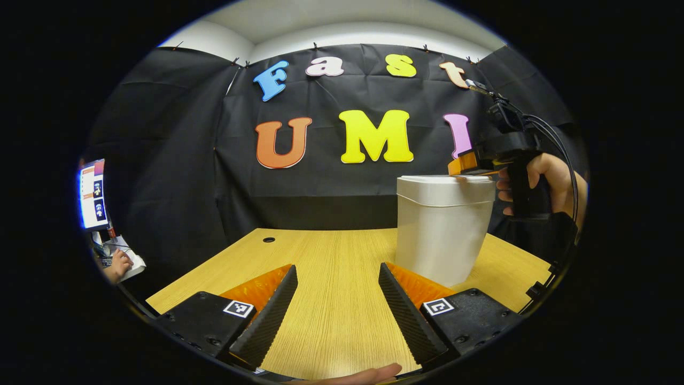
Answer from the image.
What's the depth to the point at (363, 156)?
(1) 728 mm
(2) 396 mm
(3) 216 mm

(1) 728 mm

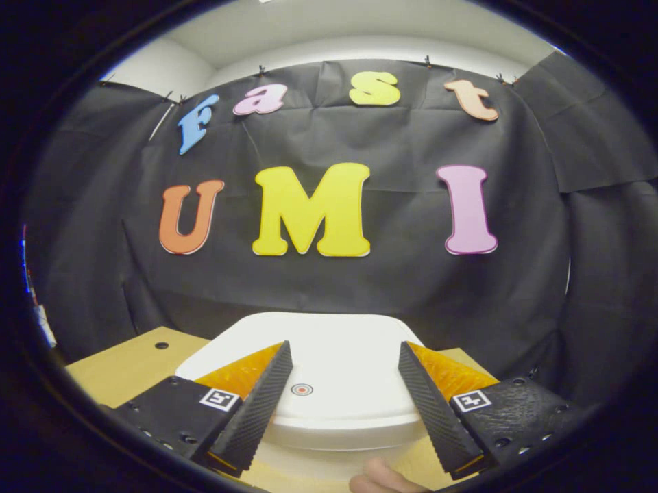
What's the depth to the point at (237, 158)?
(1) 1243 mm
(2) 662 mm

(2) 662 mm

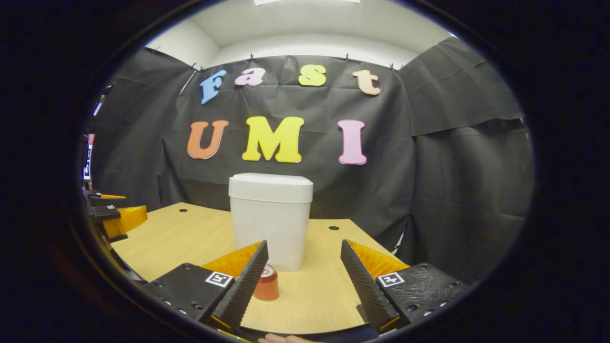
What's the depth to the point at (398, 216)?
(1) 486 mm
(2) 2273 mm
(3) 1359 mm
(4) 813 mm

(4) 813 mm

